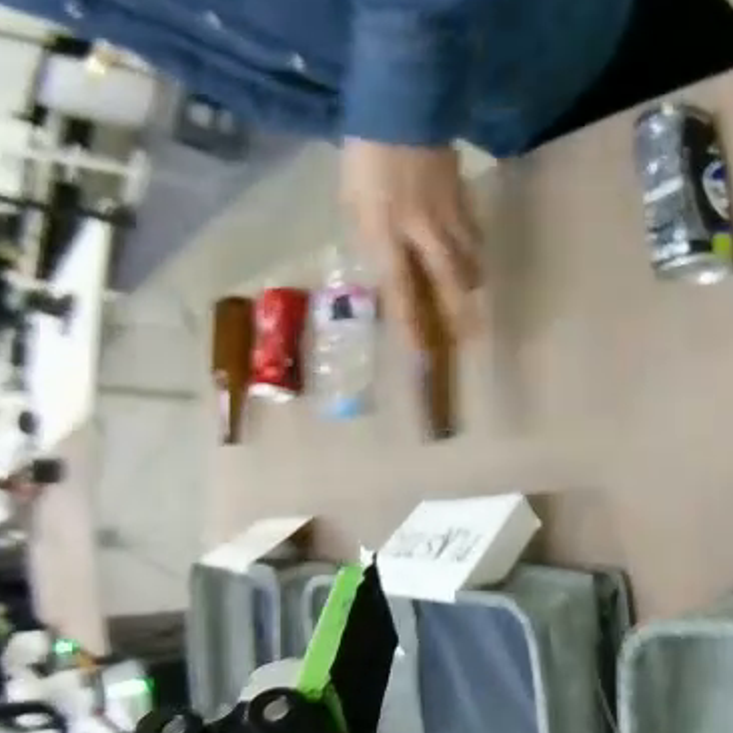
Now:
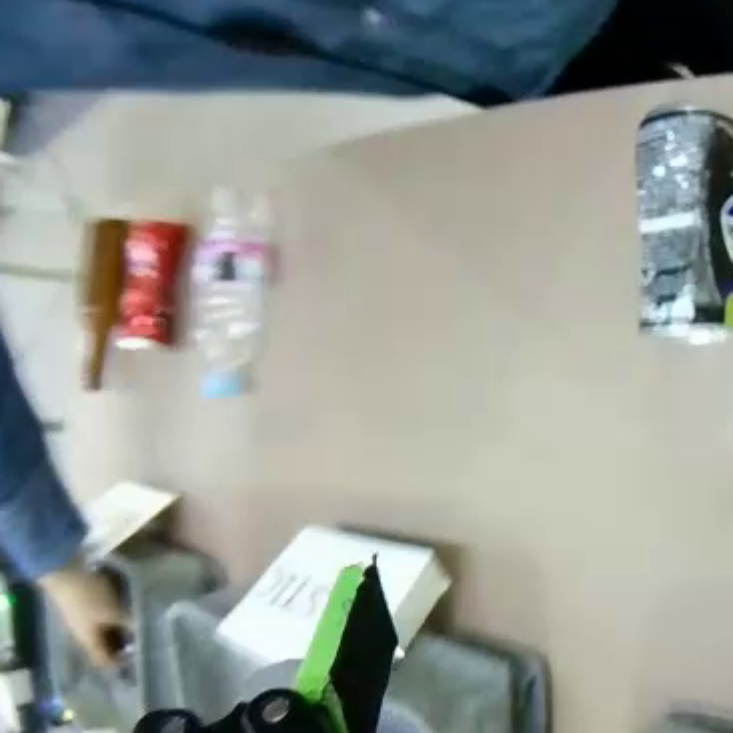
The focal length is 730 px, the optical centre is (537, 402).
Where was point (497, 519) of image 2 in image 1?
[576, 461]
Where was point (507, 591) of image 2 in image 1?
[589, 518]
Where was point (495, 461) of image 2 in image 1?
[570, 415]
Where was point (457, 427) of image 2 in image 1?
[539, 396]
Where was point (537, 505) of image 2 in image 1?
[605, 441]
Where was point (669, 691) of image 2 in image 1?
[724, 569]
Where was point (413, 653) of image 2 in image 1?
[513, 573]
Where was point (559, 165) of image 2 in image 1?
[591, 178]
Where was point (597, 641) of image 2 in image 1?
[663, 540]
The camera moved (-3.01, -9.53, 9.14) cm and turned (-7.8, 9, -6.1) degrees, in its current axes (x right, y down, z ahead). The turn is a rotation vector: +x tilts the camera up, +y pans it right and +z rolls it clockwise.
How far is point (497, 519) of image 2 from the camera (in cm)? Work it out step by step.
Match in image 1: (576, 461)
Lens distortion: small
With the camera's turn undone = (576, 461) rotated by (7.8, -9, 6.1) degrees = (460, 359)
Shift in y = 359 - 519 = -160 px
Pixels from centre = 359 - 402 = -43 px
Depth = (focal length × move down - pixels from centre × move ahead) / shift = (730 × (-9.53) - (-43) × 9.14) / (-160) = (-6956.9 - (-393.02)) / (-160) = -6563.88 / (-160) = 41.0 cm
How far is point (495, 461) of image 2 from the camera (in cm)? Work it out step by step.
Match in image 1: (570, 415)
Lens distortion: small
With the camera's turn undone = (570, 415) rotated by (7.8, -9, 6.1) degrees = (459, 312)
Shift in y = 312 - 461 = -149 px
Pixels from centre = 312 - 402 = -90 px
Depth = (focal length × move down - pixels from centre × move ahead) / shift = (730 × (-9.53) - (-90) × 9.14) / (-149) = (-6956.9 - (-822.6)) / (-149) = -6134.3 / (-149) = 41.2 cm
